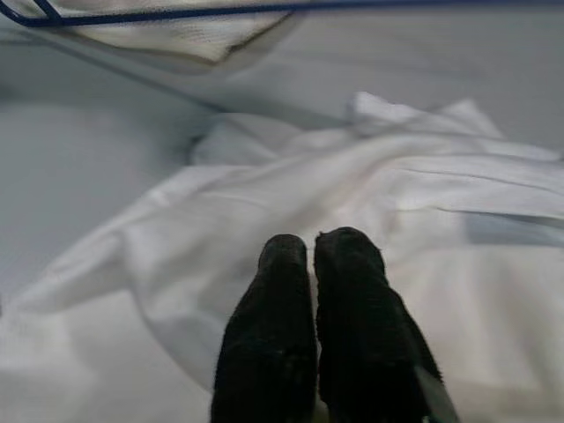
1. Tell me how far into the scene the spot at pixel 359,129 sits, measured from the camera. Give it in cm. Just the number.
19.2
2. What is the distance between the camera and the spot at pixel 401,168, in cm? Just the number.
14.0
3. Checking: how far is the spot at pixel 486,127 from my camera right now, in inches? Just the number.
8.6
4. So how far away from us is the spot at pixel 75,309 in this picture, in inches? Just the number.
5.0
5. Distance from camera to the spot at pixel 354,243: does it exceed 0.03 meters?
yep
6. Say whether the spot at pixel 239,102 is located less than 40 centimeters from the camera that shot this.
yep
